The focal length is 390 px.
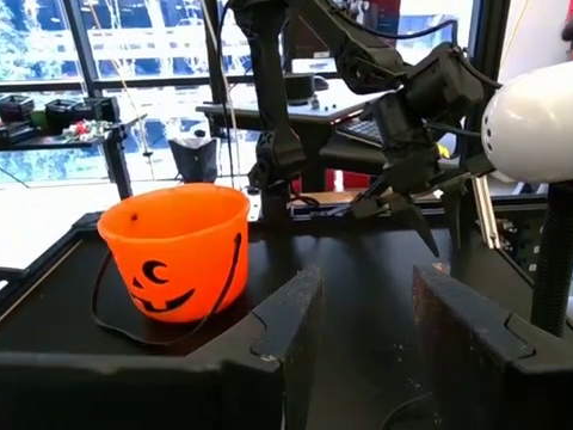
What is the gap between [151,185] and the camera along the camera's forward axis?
10.732 feet

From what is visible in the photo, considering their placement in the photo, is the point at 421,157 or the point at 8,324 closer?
the point at 421,157

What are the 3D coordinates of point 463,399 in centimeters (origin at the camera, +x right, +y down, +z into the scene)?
(3.3, 3.5, 6.9)

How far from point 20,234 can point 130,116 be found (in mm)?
1171

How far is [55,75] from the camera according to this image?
3.275 m

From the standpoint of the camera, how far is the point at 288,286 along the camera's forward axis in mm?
91

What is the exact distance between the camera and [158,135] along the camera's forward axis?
3.508 m

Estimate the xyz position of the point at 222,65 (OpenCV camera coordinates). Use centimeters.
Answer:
(-17.7, -42.2, 111.1)

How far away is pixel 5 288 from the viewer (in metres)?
0.577

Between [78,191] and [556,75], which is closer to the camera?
[556,75]

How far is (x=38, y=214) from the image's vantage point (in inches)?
119.45

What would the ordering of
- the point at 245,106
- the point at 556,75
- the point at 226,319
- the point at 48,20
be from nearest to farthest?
the point at 556,75, the point at 226,319, the point at 245,106, the point at 48,20

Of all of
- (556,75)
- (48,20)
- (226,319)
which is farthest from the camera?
(48,20)

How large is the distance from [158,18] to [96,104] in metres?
1.423

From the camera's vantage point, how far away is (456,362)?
2.82 inches

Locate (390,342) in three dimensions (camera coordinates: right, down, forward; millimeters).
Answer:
(123, 149, 442)

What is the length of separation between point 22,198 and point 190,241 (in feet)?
11.649

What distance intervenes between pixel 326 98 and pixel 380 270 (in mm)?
708

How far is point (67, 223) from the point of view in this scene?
9.353ft

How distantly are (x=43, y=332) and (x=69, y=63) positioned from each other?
11.073 ft

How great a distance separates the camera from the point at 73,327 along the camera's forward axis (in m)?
0.509

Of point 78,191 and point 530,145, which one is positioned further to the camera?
point 78,191

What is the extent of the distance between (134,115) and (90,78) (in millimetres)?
1209
